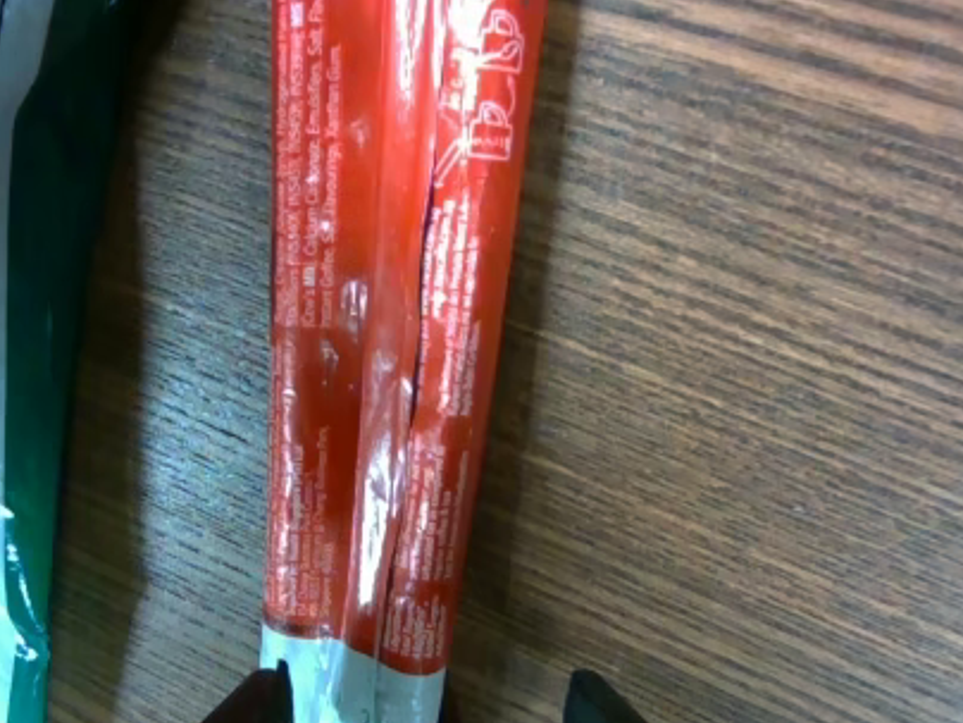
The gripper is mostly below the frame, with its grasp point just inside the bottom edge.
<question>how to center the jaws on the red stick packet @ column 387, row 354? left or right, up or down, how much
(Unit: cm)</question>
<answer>0.4 to the left, then 4.2 up</answer>
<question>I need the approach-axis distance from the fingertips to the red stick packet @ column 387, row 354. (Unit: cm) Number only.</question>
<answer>1.0</answer>
